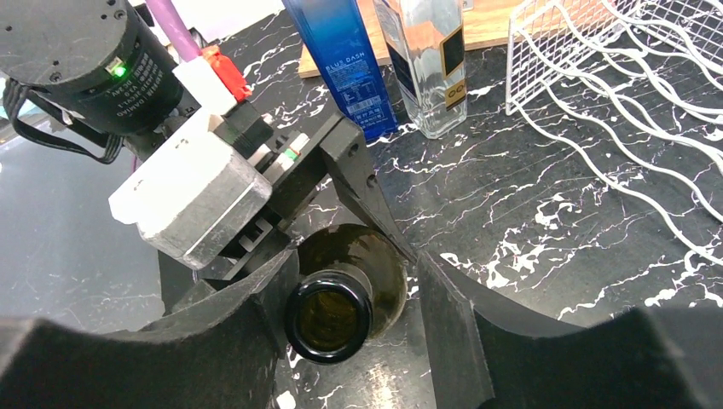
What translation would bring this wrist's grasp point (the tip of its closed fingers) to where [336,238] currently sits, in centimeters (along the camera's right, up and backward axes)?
(-1.4, 0.1, -7.3)

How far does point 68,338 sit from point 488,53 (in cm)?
55.8

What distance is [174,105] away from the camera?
0.188m

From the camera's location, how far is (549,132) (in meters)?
0.431

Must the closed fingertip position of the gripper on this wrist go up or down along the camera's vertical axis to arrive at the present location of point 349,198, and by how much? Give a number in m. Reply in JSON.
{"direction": "up", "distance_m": 0.025}

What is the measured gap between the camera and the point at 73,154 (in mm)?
687

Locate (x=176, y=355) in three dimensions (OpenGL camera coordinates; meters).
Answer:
(-0.027, -0.022, -0.054)

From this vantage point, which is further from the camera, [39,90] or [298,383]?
[298,383]

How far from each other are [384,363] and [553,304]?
0.583 feet

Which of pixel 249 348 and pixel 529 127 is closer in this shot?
pixel 249 348

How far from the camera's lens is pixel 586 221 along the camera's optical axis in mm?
379

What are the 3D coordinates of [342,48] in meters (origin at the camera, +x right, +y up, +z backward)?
(-0.020, 0.158, -0.364)

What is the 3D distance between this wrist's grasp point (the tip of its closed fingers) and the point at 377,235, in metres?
0.075

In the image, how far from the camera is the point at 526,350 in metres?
0.054

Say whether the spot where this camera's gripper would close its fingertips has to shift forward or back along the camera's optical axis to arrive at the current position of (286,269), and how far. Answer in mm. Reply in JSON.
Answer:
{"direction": "back", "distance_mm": 20}

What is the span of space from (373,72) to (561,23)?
278mm

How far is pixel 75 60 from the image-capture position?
14.3cm

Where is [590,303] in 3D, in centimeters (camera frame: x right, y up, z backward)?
(21.7, -9.1, -34.8)

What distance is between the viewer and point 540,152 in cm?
42.5

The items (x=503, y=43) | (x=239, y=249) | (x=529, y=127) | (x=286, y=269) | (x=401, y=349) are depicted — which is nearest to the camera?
(x=286, y=269)

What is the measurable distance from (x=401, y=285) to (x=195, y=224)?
0.416 feet

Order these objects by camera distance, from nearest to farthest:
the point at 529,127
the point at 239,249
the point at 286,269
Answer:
the point at 286,269, the point at 239,249, the point at 529,127

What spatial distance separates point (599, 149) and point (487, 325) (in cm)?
41.8

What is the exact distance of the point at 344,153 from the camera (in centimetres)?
18.7

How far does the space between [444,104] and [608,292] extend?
25.6 centimetres

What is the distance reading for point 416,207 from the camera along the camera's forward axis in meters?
0.441

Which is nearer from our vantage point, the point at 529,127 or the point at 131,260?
the point at 529,127
